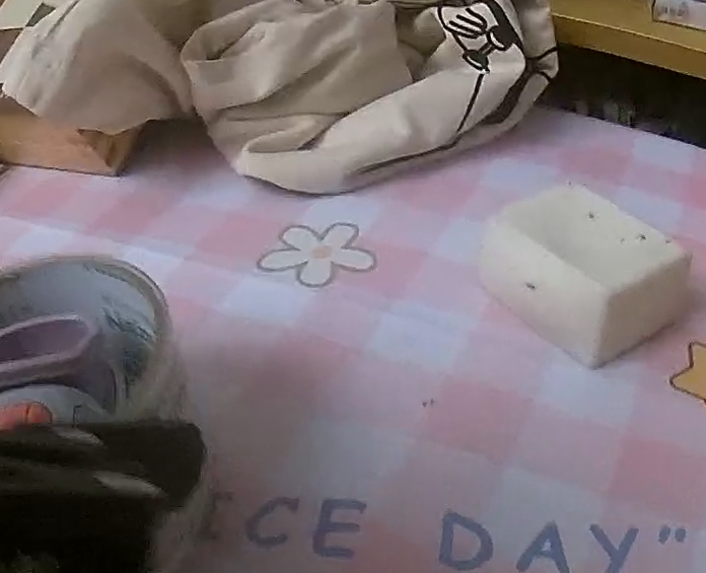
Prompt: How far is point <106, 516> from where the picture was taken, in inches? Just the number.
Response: 3.1

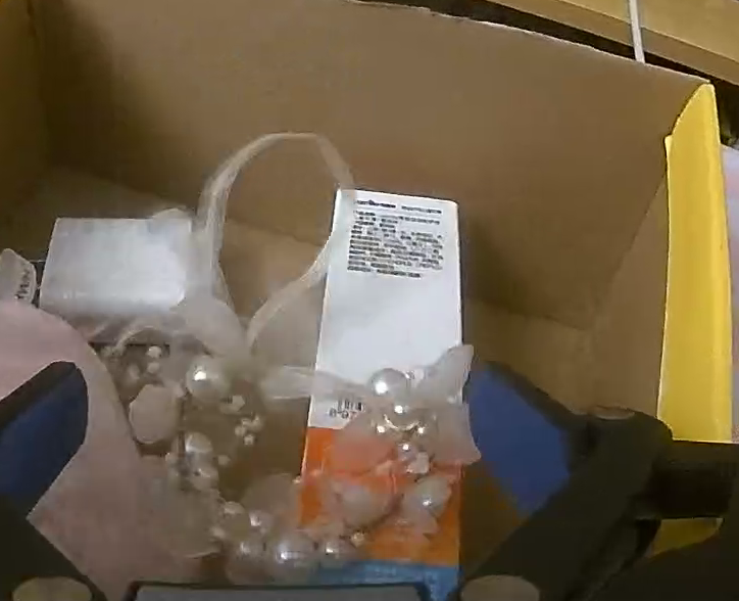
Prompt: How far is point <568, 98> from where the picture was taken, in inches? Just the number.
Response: 8.5

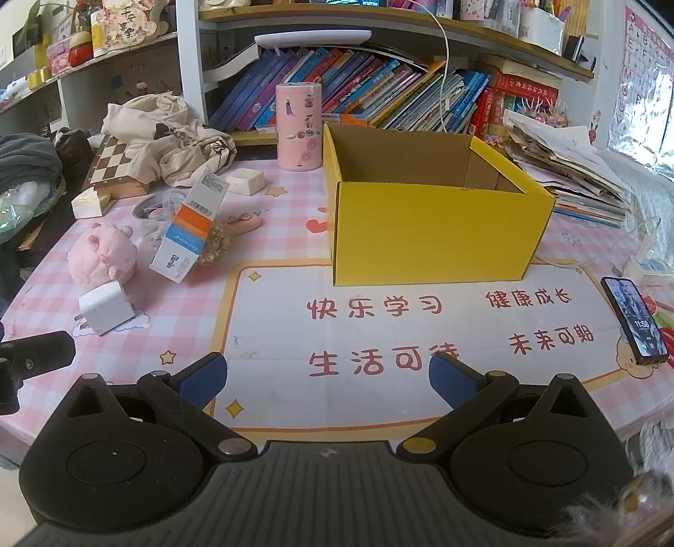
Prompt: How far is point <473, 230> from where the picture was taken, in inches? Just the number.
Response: 11.3

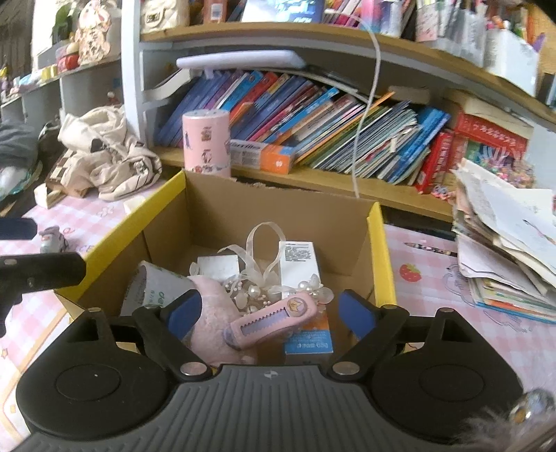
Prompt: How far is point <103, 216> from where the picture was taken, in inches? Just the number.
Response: 16.4

